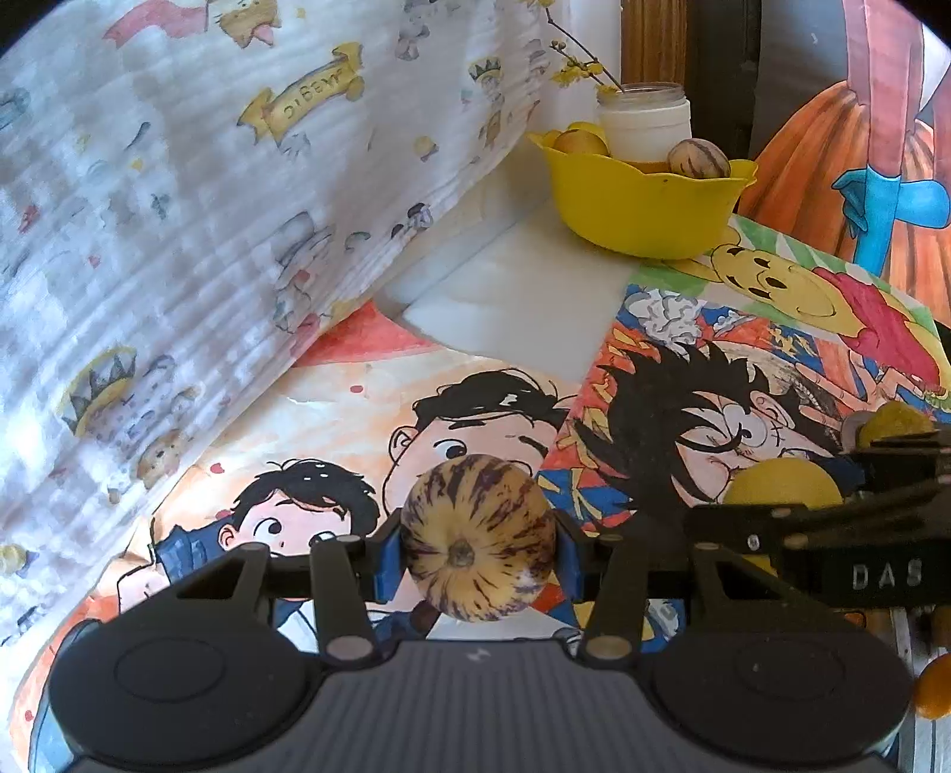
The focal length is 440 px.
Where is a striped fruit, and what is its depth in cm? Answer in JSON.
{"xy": [477, 539], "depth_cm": 11.4}
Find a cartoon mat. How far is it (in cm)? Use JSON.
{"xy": [476, 411], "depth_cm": 24.5}
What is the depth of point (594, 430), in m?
0.230
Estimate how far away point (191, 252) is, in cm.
12.7
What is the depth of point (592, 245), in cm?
38.3
